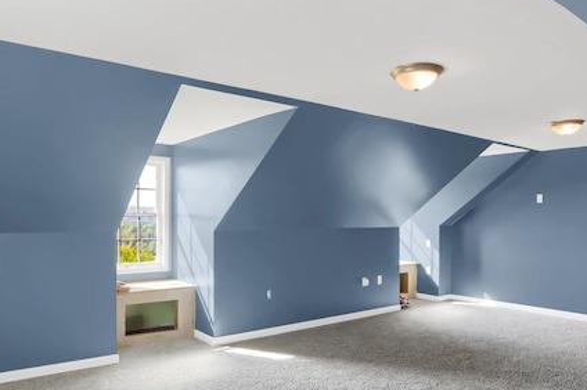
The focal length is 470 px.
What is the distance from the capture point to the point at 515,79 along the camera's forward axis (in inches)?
128

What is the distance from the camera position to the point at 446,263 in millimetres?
7172

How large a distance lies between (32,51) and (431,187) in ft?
14.9

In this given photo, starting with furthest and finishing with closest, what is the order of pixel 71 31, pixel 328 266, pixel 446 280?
pixel 446 280 → pixel 328 266 → pixel 71 31

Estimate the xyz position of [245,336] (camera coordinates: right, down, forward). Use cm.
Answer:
(-49, 146, 476)

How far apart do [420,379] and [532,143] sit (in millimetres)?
3425

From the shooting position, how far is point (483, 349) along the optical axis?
14.9ft

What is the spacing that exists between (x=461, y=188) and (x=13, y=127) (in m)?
5.60

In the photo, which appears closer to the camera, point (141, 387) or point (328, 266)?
point (141, 387)

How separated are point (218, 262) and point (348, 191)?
62.0 inches

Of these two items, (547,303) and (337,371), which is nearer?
(337,371)

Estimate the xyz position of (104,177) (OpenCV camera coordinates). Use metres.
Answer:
(-1.42, -0.13, 3.54)

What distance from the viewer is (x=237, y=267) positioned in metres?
4.80

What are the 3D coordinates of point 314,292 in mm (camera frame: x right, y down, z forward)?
(244, 1128, 5404)

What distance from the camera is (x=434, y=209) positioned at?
714 centimetres

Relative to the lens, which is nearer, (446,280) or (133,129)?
(133,129)

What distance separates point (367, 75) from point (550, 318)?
4478mm

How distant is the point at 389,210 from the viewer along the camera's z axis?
19.3 feet

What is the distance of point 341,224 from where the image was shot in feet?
18.4

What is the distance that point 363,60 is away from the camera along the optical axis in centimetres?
288

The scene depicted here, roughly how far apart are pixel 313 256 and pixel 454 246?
9.41ft

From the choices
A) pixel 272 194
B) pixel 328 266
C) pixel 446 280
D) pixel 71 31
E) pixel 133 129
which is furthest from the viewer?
pixel 446 280

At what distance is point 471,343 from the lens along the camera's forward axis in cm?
473
